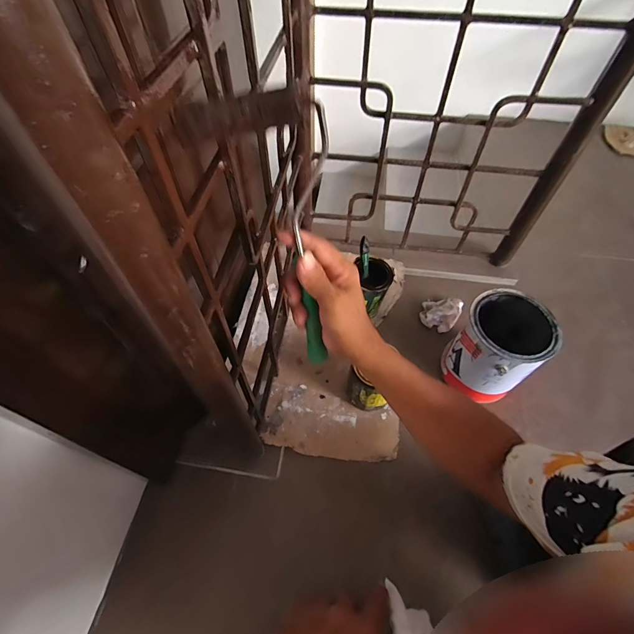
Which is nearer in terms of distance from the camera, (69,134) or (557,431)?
(69,134)

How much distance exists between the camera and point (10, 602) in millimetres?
435

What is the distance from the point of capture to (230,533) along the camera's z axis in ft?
2.291

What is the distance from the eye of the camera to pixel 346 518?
72.0 centimetres

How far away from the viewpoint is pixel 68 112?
0.151m

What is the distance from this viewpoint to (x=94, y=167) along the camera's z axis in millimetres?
172

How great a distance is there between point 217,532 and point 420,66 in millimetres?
967

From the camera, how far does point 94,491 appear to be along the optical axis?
577mm

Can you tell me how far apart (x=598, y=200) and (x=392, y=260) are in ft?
2.593

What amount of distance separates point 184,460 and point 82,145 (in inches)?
27.00

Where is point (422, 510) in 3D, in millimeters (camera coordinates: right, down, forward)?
(206, 378, 696)

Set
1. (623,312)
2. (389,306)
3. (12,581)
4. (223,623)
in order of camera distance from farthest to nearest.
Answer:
1. (623,312)
2. (389,306)
3. (223,623)
4. (12,581)

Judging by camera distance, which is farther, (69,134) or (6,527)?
(6,527)

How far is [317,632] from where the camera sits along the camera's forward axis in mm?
266

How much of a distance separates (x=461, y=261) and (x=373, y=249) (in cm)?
26.1

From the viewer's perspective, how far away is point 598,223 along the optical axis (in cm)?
115.9

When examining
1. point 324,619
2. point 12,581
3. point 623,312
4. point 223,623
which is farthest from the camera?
point 623,312

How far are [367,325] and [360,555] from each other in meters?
0.550

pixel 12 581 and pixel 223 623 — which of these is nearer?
pixel 12 581

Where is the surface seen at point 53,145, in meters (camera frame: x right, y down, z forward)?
(-0.115, -0.075, 0.156)

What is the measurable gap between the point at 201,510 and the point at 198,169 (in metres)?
0.650

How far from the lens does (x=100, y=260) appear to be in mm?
220

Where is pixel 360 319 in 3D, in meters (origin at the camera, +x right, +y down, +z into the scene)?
(0.044, 0.002, 0.363)
